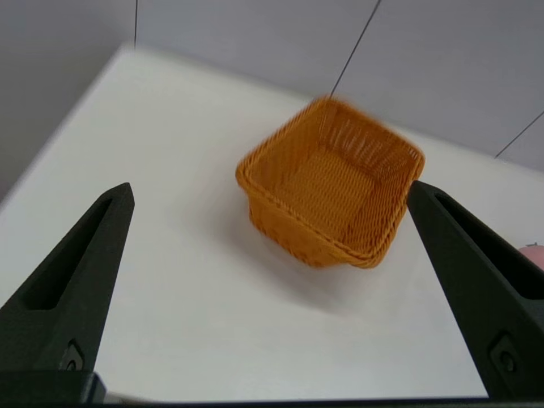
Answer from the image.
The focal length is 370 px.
true distance point column 222, row 226 to point column 219, row 360 - 6.6 inches
the basket near column 331, row 181 z distance from camera - 23.9 inches
point column 414, row 105 depth - 29.7 inches
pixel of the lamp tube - lamp tube not found
